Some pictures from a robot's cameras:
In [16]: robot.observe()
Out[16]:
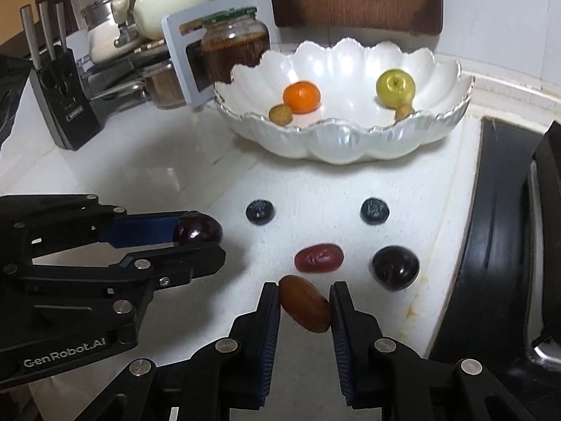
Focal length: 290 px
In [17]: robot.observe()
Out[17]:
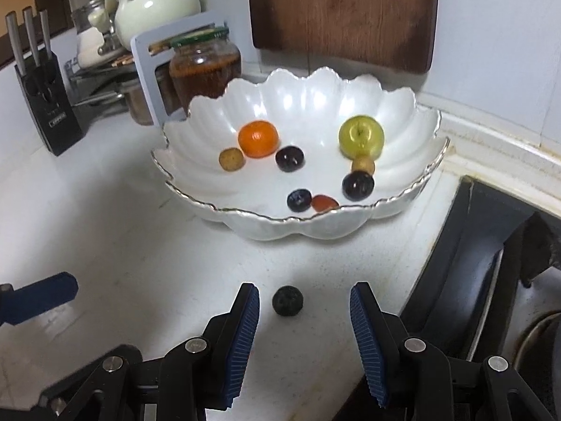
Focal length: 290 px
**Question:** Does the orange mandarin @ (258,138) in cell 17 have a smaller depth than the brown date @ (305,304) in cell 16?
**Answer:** No

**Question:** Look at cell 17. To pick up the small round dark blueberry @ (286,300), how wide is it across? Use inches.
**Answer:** 0.9

